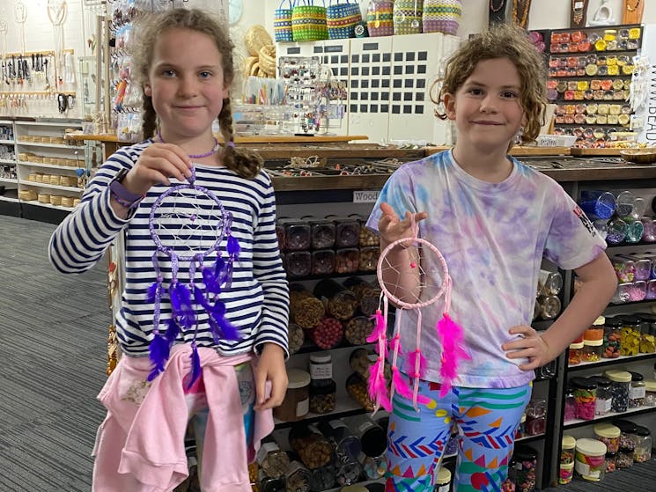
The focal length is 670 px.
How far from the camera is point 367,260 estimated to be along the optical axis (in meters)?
2.40

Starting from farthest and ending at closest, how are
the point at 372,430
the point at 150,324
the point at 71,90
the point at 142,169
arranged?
the point at 71,90
the point at 372,430
the point at 150,324
the point at 142,169

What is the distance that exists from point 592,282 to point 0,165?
1045 centimetres

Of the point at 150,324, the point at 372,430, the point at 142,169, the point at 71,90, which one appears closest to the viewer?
the point at 142,169

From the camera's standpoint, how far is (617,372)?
121 inches

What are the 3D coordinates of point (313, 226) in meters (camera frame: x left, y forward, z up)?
(0.05, 2.30, 0.07)

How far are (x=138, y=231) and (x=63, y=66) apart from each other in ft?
30.6

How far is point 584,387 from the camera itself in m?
2.94

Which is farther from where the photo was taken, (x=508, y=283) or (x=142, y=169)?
(x=508, y=283)

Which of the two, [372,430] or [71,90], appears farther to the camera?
[71,90]

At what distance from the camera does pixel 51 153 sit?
9.73 metres

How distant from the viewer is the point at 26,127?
9.88 m

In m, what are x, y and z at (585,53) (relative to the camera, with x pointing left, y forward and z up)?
(-2.55, 6.64, 1.92)

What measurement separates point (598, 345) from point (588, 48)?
457 cm

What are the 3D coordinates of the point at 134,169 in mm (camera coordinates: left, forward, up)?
(352, 1215, 139)

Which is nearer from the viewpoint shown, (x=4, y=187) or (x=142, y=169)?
(x=142, y=169)

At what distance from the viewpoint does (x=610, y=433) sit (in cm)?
302

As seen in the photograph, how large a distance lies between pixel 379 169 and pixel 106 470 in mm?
1431

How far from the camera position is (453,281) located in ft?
5.21

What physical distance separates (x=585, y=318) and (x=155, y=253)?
1.08 m

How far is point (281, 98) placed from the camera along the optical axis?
4160 mm

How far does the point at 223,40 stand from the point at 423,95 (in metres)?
4.85

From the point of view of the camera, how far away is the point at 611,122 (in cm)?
650
